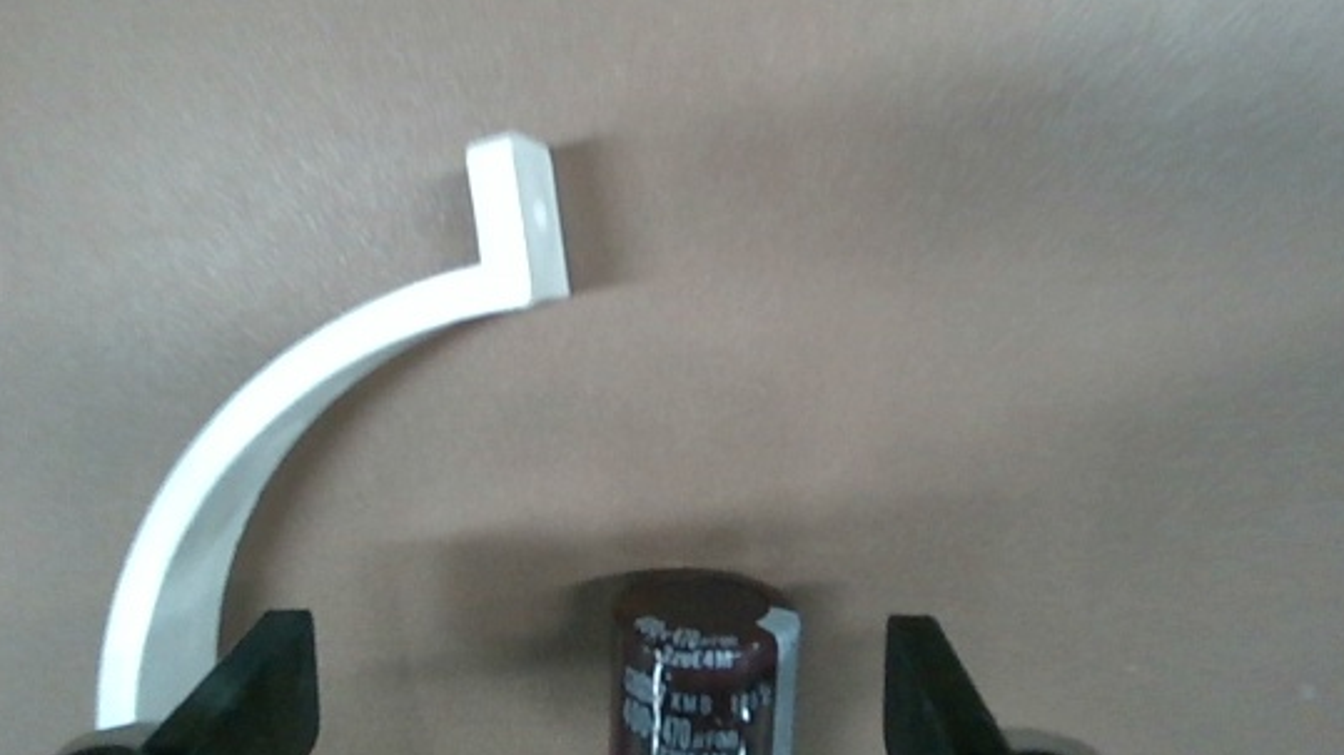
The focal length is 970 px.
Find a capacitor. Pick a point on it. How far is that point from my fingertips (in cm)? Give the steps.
Where the fingertips would meet: at (600, 667), depth ≈ 16.4 cm
Capacitor: at (701, 728), depth ≈ 14.3 cm
Ahead = object depth - fingertip depth = 14.3 - 16.4 = -2.1 cm
Right of the fingertips ≈ 1.6 cm
Down from the fingertips ≈ 0.1 cm
Total distance = sqrt(ahead^2 + right^2 + down^2) = sqrt((-2.1)^2 + 1.6^2 + 0.1^2) = 2.6 cm
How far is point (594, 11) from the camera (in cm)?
15.9
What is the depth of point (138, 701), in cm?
15.5
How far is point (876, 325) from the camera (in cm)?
16.2
